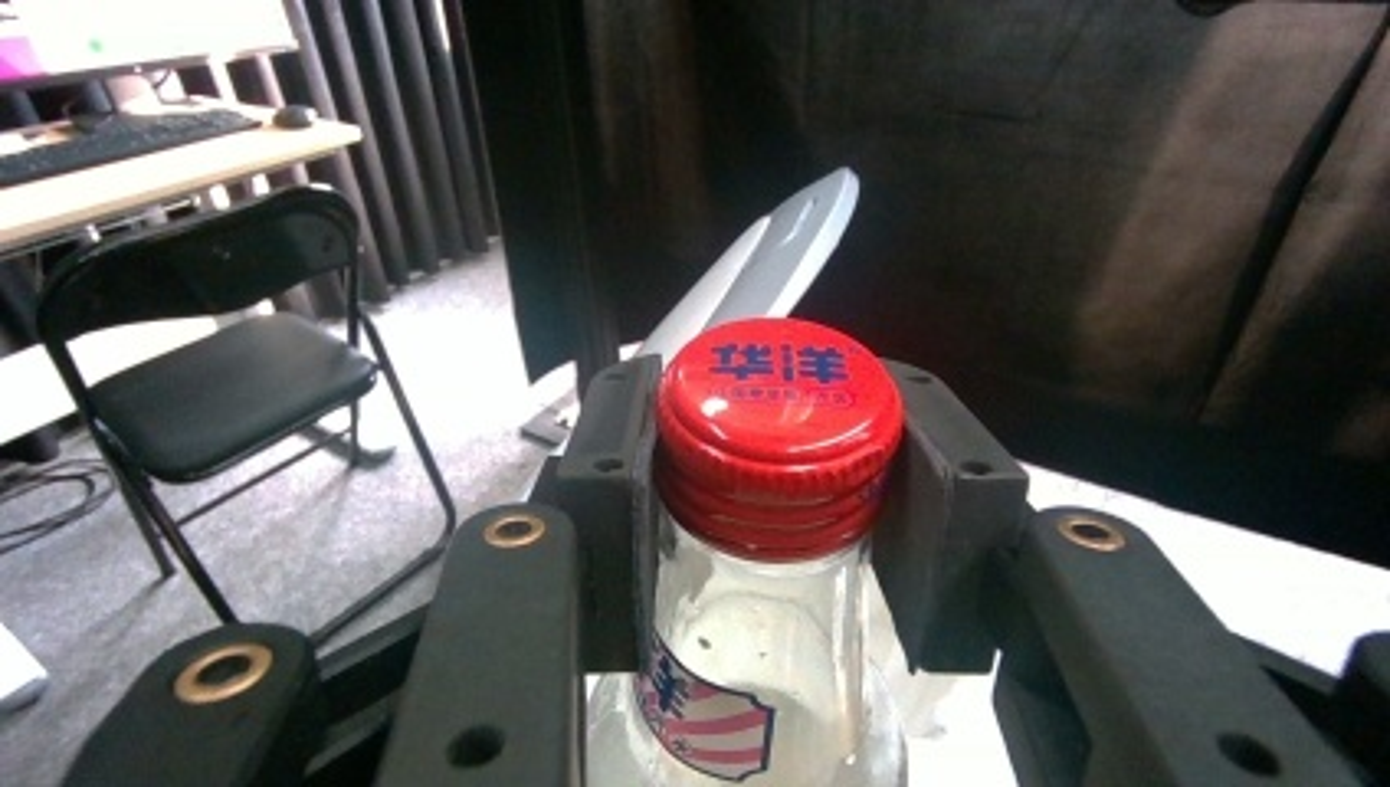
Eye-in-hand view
[request] Grasp planning: width of the red cap @ (778,401)? [millimetres] A rough figure will do. Just the number.
[reply] 29
[request] Estimate how far the bottle @ (755,706) lies from the red cap @ (778,401) in the physical scene. [millimetres] A rough figure will do. Just the number.
[reply] 41
